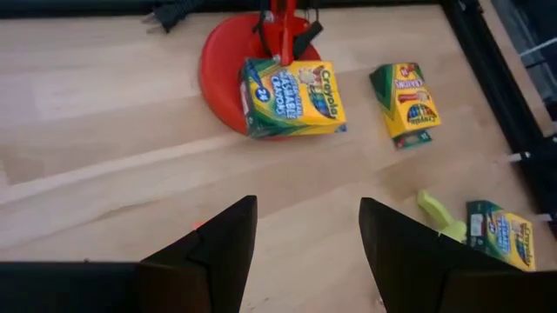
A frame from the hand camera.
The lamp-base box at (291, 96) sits 280 mm from the camera.
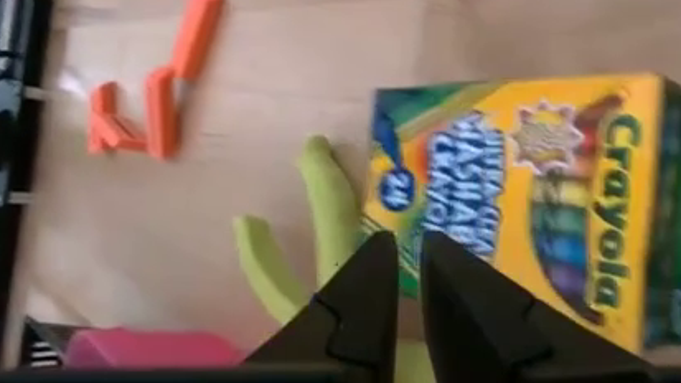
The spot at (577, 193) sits 145 mm from the camera.
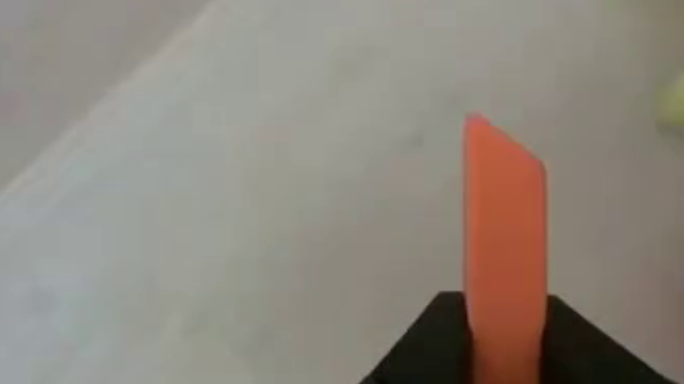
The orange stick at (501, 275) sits 91 mm from the camera.
